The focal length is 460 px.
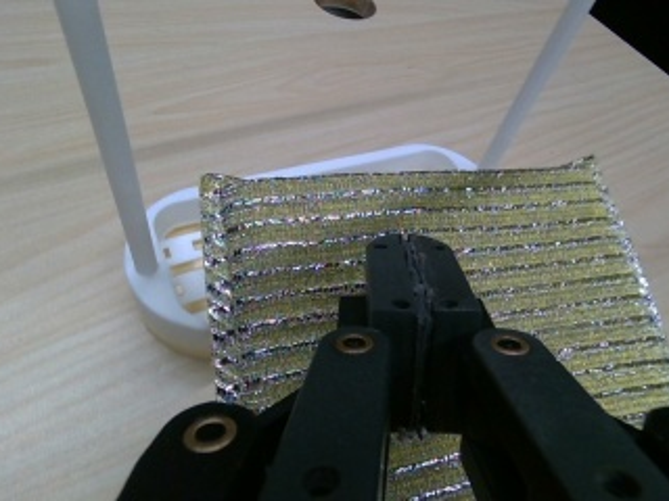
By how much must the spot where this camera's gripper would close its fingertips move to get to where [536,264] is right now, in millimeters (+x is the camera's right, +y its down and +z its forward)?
(44, -3, 23)

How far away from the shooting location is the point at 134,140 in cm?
23.4

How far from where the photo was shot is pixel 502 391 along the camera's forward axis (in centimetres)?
6.2

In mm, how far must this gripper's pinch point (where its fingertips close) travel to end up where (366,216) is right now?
32

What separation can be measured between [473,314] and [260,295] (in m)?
0.06

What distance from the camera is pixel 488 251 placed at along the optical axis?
136mm

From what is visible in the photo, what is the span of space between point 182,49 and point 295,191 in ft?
0.65

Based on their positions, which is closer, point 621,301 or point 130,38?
point 621,301

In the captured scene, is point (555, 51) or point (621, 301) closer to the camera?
point (621, 301)

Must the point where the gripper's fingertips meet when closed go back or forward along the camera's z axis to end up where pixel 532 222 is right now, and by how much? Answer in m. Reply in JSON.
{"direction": "forward", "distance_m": 0.033}

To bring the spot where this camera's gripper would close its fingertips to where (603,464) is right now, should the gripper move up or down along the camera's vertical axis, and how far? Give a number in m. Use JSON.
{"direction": "down", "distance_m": 0.016}

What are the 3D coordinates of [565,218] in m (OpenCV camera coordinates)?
(0.078, -0.011, 0.148)

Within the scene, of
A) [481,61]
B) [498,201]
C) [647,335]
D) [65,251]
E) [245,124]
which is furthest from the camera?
[481,61]

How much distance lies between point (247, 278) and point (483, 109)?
246mm

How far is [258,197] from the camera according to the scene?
13.4 cm

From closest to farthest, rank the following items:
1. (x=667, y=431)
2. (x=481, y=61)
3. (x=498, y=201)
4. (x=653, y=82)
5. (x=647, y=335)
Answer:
(x=667, y=431)
(x=647, y=335)
(x=498, y=201)
(x=481, y=61)
(x=653, y=82)

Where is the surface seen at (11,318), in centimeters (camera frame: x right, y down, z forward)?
(-11.9, 2.5, 17.5)

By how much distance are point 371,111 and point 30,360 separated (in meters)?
0.21

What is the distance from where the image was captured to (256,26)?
0.31 meters

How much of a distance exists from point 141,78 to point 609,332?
262 mm

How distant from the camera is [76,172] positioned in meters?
0.22

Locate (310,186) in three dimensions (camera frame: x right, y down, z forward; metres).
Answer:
(-0.007, -0.019, 0.139)

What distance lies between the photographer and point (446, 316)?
0.08m

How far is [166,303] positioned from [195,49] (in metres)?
0.19

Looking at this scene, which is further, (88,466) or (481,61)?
(481,61)

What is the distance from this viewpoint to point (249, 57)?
0.29 m

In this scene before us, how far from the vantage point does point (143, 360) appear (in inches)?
6.81
